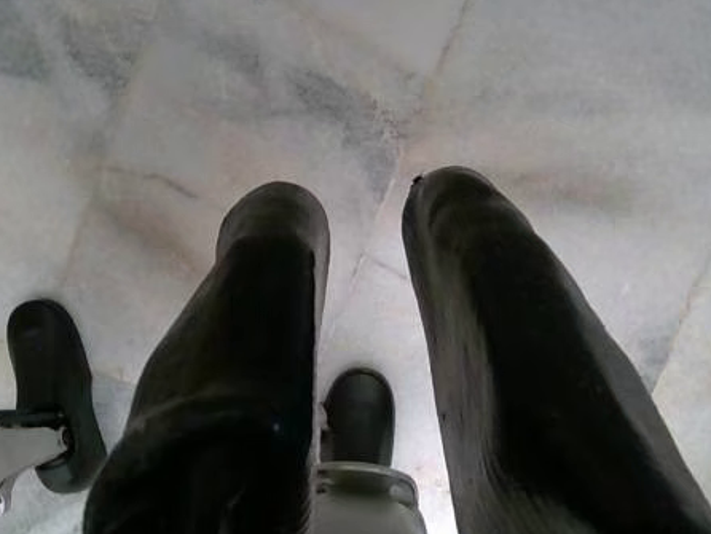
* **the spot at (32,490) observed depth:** 66.4 cm
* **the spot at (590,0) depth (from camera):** 65.1 cm
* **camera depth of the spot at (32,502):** 66.5 cm
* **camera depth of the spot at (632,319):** 65.3 cm
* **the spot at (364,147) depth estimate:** 65.1 cm
